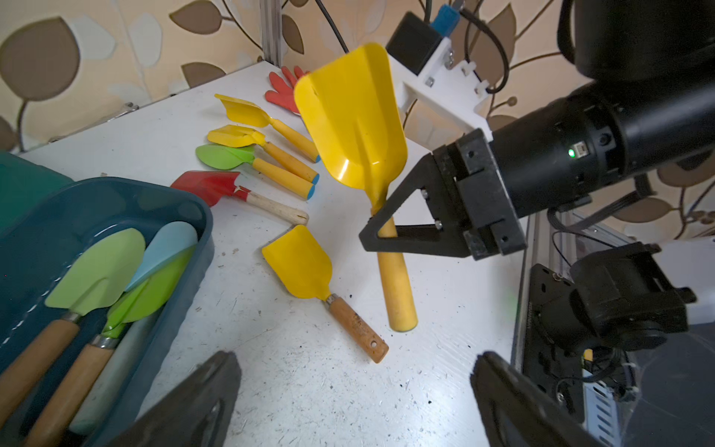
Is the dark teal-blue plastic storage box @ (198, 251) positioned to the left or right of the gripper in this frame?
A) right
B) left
B)
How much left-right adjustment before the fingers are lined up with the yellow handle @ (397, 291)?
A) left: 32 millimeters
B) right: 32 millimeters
B)
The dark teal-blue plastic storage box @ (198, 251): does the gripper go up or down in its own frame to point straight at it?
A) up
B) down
B)
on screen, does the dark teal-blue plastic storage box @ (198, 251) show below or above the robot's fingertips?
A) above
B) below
A)
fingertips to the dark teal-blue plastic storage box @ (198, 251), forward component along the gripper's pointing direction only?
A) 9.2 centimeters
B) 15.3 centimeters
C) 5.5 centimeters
B)
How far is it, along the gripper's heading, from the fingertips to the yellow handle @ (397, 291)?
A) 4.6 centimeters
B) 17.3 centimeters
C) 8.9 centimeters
C)
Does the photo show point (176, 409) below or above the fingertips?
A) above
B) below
B)
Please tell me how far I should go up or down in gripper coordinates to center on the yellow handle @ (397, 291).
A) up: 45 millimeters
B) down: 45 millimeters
B)
